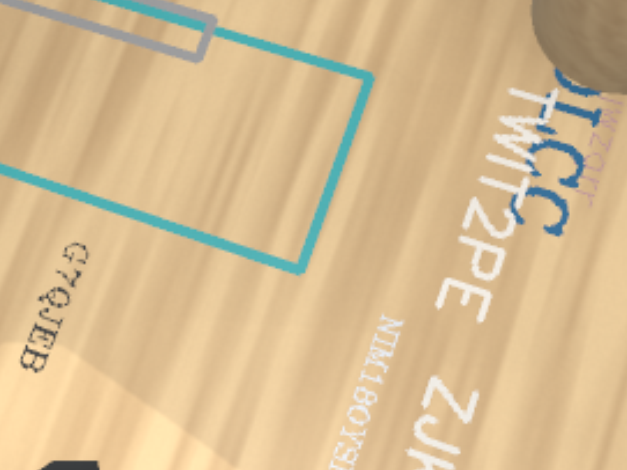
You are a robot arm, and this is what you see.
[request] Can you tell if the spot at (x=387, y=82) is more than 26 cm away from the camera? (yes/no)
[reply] no
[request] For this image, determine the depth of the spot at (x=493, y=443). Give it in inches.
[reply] around 4.6 in
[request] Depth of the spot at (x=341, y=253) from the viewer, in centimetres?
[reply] around 12.6 cm
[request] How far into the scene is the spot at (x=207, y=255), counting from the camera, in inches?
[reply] around 5.1 in
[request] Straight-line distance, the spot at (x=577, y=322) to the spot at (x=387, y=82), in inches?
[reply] around 2.0 in
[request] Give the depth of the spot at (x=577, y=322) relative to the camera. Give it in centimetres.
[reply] around 12.0 cm
